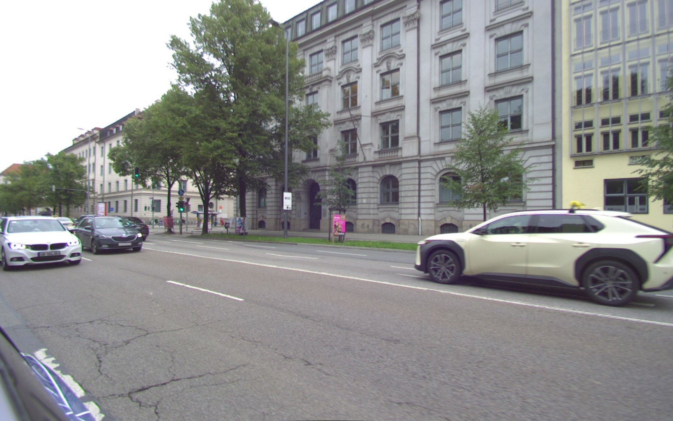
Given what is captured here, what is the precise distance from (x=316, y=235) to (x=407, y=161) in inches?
449

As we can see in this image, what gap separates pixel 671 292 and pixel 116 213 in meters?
83.8

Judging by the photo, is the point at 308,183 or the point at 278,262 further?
the point at 308,183

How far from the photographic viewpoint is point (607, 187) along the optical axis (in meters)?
19.9

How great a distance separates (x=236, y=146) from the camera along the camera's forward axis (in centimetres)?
2345

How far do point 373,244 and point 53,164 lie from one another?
69111mm

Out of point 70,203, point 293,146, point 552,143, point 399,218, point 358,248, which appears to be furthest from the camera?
point 70,203

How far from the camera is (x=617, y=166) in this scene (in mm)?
19374

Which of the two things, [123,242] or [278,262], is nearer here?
[278,262]

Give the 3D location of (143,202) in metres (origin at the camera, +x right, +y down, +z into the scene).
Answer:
(-34.21, -1.11, 63.75)

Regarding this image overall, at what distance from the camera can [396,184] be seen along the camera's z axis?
32.8m

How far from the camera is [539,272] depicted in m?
6.35

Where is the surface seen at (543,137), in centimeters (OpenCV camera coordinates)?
(1324, -439, 2187)

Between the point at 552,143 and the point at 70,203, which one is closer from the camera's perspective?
the point at 552,143

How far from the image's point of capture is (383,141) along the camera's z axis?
97.7 ft

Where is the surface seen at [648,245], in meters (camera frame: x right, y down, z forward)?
(4.89, 0.55, 5.39)

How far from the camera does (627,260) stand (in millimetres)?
5530

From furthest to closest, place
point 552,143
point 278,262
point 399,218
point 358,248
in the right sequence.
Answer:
point 399,218
point 552,143
point 358,248
point 278,262

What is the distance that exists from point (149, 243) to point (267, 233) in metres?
18.6

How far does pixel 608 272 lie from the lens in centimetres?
566

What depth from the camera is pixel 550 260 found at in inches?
244

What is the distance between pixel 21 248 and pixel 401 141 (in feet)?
79.9

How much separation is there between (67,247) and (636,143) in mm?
26669
